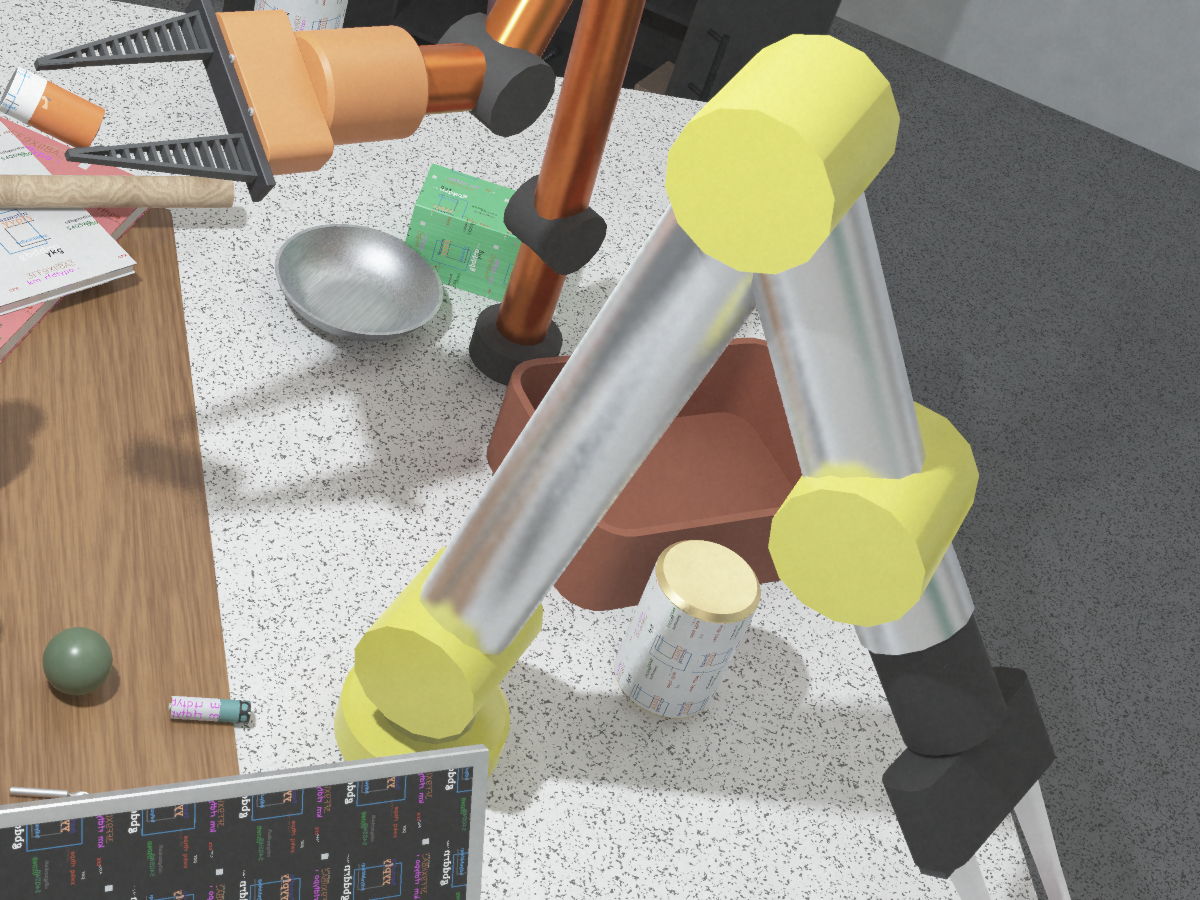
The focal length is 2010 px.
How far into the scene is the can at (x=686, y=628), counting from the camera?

1.33 m.

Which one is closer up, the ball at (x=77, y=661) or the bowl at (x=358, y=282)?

The ball.

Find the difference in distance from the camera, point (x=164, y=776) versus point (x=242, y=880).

0.20 m.

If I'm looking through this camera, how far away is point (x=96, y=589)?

1.33 m.

